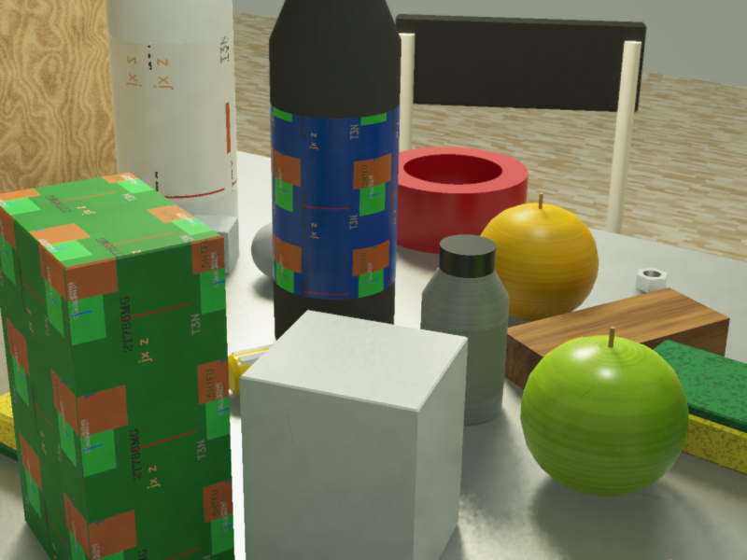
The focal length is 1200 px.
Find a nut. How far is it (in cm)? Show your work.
Location: (651, 280)
Edge pixels: (636, 278), (666, 282)
Apparent size = √((666 - 636)² + (282 - 278)²) = 30 px
True size ≈ 2.0 cm
Distance from the camera = focal length · true size / apparent size = 1200 · 2.0 / 30 = 80.0 cm
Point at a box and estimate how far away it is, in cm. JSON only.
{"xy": [353, 441], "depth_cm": 48.7}
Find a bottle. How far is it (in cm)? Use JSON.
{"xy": [472, 315], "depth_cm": 62.9}
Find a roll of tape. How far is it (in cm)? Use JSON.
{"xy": [454, 203], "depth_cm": 87.0}
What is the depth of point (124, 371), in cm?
46.0
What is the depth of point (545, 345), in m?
0.685
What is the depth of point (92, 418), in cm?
45.9
